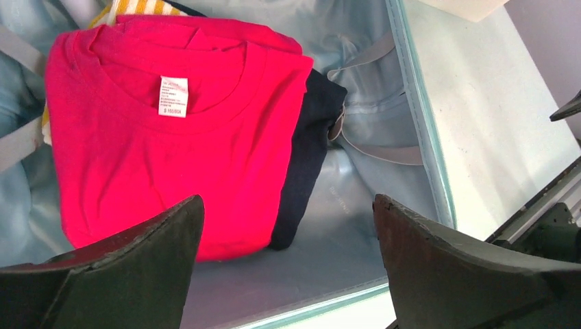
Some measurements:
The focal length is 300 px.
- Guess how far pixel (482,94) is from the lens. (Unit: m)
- around 0.546 m
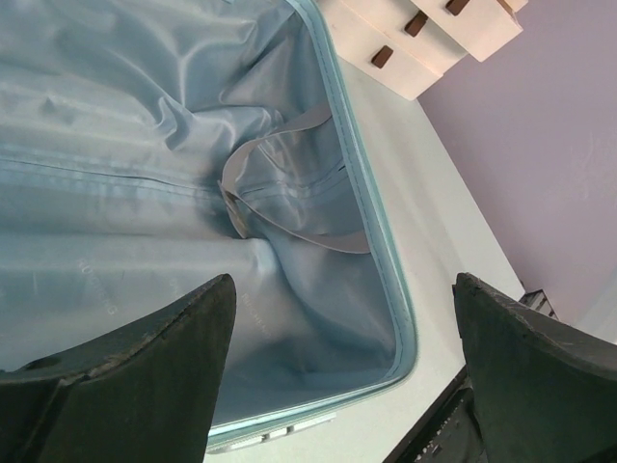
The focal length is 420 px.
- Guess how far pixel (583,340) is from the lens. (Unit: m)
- around 0.081 m
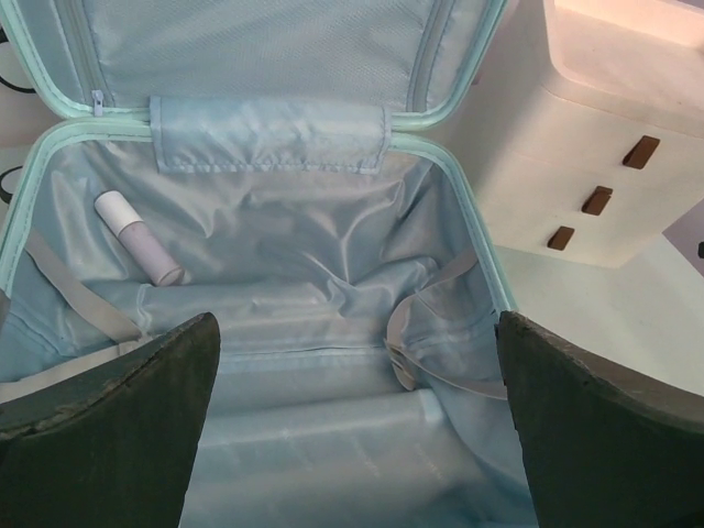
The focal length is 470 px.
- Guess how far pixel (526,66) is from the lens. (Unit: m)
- around 0.491 m
